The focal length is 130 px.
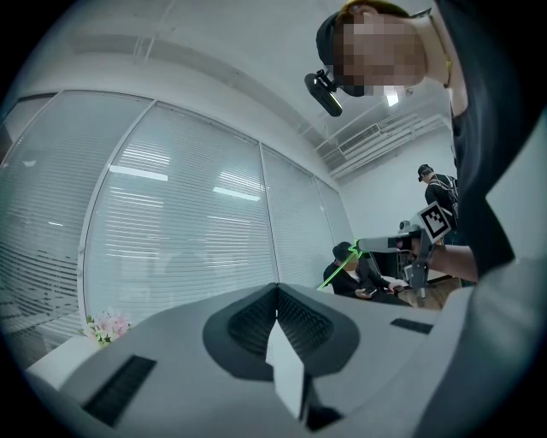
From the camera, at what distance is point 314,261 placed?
3.962 feet

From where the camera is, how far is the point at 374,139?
5.847 ft

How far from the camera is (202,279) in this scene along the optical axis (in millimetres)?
570

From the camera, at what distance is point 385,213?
197.9 cm

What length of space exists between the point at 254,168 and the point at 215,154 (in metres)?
0.35

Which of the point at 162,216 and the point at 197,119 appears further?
the point at 197,119

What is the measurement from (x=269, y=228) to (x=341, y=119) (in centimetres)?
256.4

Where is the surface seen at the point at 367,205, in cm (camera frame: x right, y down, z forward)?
(187.6, -25.9, 225.2)

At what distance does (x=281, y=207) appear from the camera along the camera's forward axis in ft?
3.80

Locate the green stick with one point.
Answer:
[337, 272]

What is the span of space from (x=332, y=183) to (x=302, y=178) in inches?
49.30

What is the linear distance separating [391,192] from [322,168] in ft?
4.78

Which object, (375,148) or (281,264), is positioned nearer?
(281,264)

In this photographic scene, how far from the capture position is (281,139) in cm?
166.9

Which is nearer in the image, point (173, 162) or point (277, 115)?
point (173, 162)

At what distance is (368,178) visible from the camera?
89.89 inches

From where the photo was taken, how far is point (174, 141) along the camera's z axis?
673 millimetres

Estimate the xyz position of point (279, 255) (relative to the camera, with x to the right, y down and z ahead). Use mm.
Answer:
(42, 274, 940)
